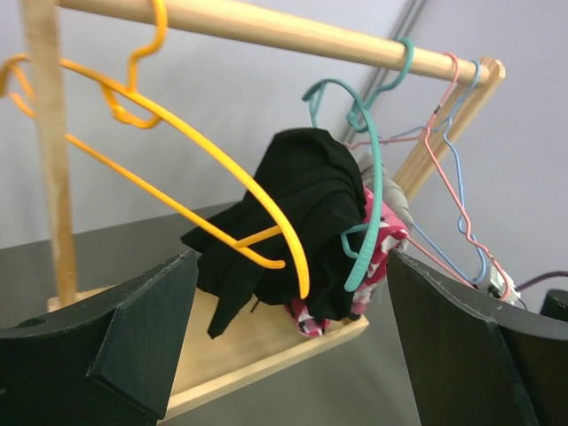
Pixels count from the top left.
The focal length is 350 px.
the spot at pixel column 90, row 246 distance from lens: 71.7 cm
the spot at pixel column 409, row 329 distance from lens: 11.9 cm
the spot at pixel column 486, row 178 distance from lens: 79.3 cm
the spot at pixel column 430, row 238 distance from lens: 92.1 cm
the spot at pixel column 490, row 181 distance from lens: 78.7 cm
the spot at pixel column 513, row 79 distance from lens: 71.7 cm
